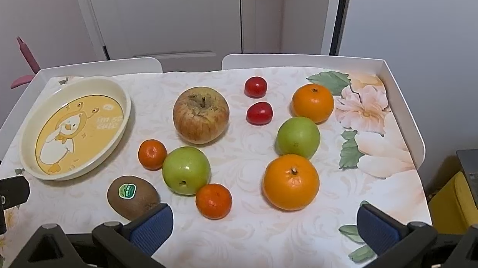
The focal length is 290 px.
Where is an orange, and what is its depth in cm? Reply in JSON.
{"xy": [290, 184], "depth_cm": 28.5}
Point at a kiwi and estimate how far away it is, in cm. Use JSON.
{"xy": [132, 196], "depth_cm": 27.8}
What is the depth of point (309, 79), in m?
0.446
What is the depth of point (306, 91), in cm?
38.0
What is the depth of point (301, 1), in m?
0.727
